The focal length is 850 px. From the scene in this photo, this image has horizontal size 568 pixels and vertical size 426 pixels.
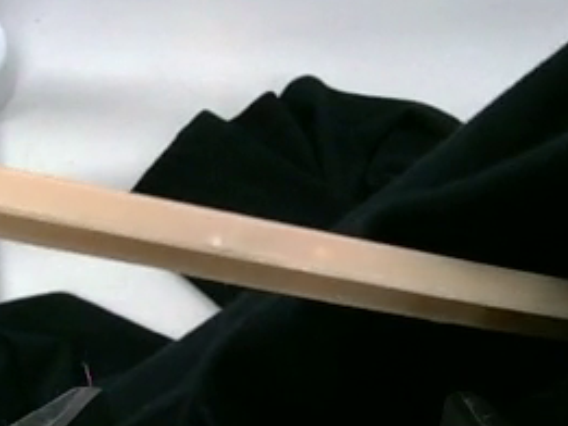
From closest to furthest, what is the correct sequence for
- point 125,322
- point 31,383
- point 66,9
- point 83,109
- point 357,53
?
point 31,383
point 125,322
point 83,109
point 66,9
point 357,53

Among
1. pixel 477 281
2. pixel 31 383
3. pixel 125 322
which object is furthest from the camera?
pixel 125 322

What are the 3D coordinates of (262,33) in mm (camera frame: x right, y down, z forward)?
(-13, -104, 515)

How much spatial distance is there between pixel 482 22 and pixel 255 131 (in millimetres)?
194

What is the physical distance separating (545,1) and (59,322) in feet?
1.313

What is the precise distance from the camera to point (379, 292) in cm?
12.8

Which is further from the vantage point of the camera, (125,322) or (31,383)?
(125,322)

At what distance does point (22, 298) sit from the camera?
0.381m

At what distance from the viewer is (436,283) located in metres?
0.127

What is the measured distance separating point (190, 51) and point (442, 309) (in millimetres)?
389

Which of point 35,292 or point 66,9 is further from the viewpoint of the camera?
point 66,9

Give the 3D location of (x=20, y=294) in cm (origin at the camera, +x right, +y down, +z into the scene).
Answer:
(-12.2, 3.8, 39.4)

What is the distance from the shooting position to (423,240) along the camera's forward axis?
13.6cm

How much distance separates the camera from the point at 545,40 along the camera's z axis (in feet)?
1.876

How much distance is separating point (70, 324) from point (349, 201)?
15.6 centimetres

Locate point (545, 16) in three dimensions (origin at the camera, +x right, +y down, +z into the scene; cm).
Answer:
(17.6, -13.1, 58.5)

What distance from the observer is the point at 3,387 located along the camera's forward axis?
34.4 centimetres

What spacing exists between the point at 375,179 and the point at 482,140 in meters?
0.322

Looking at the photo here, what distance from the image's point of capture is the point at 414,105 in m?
0.499

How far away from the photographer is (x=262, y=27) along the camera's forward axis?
1.699 ft

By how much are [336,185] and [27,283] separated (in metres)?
0.162

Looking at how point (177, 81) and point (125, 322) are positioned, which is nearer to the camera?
point (125, 322)

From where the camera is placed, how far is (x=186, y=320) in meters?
0.407
